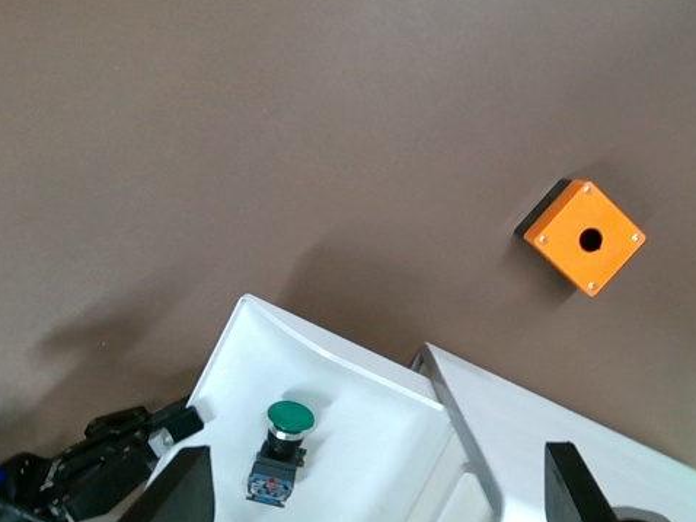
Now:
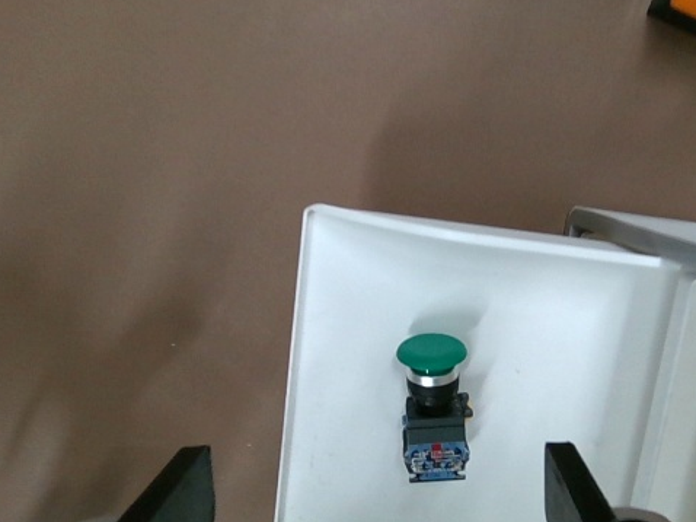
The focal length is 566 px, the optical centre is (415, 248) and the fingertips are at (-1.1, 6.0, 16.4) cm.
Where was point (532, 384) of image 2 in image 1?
[352, 456]
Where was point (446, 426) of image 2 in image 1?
[283, 468]
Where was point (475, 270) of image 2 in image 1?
[338, 370]
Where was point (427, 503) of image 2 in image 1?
[253, 517]
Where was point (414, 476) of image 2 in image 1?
[250, 495]
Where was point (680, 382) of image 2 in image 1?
[432, 486]
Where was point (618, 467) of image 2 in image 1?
out of view
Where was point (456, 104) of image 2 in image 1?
[369, 246]
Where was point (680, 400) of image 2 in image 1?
[429, 497]
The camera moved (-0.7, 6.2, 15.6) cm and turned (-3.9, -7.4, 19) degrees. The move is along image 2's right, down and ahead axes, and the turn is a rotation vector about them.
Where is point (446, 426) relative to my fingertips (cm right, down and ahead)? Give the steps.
Match in image 1: (283, 468)
Lens distortion: small, but the point shifts too little to triangulate reliably
Depth by eye ≈ 30.4 cm
Right of the camera = (x − centre x) × depth ÷ focal length = (446 − 415) × 30.4 ÷ 566 = 1.7 cm
Down from the camera = (y − centre y) × depth ÷ focal length = (426 − 248) × 30.4 ÷ 566 = 9.6 cm
From the fingertips = (right, down, depth) − fingertips = (1.7, 9.6, 30.4) − (-1.1, 6.0, 16.4) = (2.8, 3.6, 14.0) cm
Between the fingers? no
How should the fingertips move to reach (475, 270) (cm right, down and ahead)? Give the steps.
Match in image 1: (338, 370)
Lens distortion: small
Corrected for the turn = (338, 370) rotated by (3.9, 7.4, -19) degrees = (448, 336)
Parallax in y = 336 − 270 = 66 px
Pixels from centre = 336 − 248 = 88 px
Depth = (focal length × move down − pixels from centre × move ahead) ÷ parallax = (566 × 6.2 − 88 × 15.6) ÷ 66 = (3509.2 − 1372.8) ÷ 66 = 2136.4 ÷ 66 = 32.4 cm
Right of the camera = (x − centre x) × depth ÷ focal length = (475 − 415) × 32.4 ÷ 566 = 3.4 cm
Down from the camera = (y − centre y) × depth ÷ focal length = (270 − 248) × 32.4 ÷ 566 = 1.3 cm
From the fingertips = (right, down, depth) − fingertips = (3.4, 1.3, 32.4) − (-1.1, 6.0, 16.4) = (4.5, -4.7, 16.0) cm
Between the fingers? no
